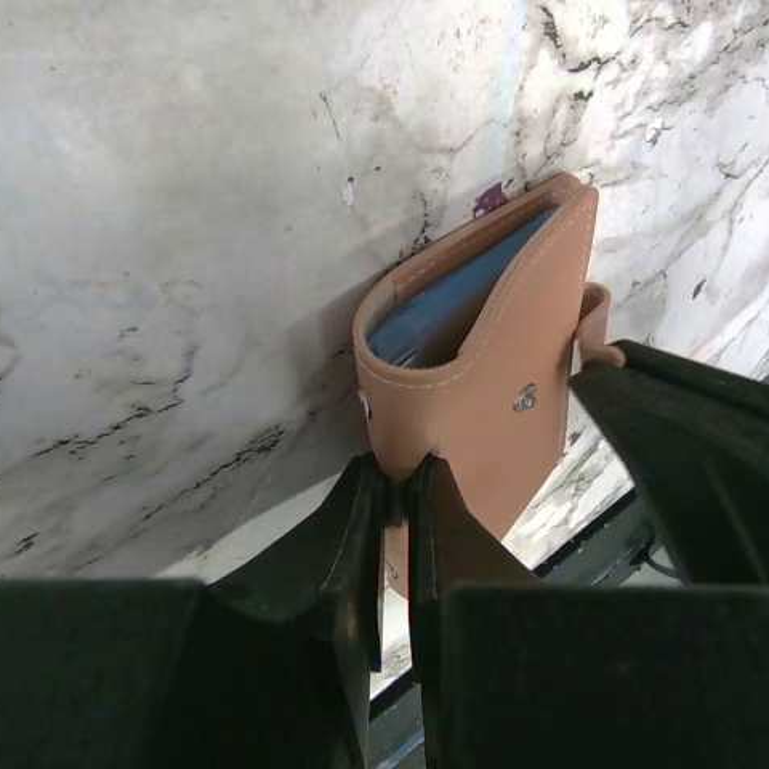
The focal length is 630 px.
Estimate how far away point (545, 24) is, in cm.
11.9
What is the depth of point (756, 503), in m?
0.147
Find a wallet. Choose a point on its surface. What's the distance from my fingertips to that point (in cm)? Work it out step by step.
Where the fingertips would meet: pixel (401, 472), depth ~ 14.9 cm
Wallet: pixel (418, 337), depth ~ 12.4 cm
Forward = object depth - fingertip depth = 12.4 - 14.9 = -2.5 cm
Right of the fingertips ~ 0.5 cm
Down from the fingertips ~ -3.0 cm
Total distance = sqrt(forward**2 + right**2 + down**2) = sqrt((-2.5)**2 + 0.5**2 + (-3.0)**2) = 3.9 cm
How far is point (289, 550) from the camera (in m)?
0.090
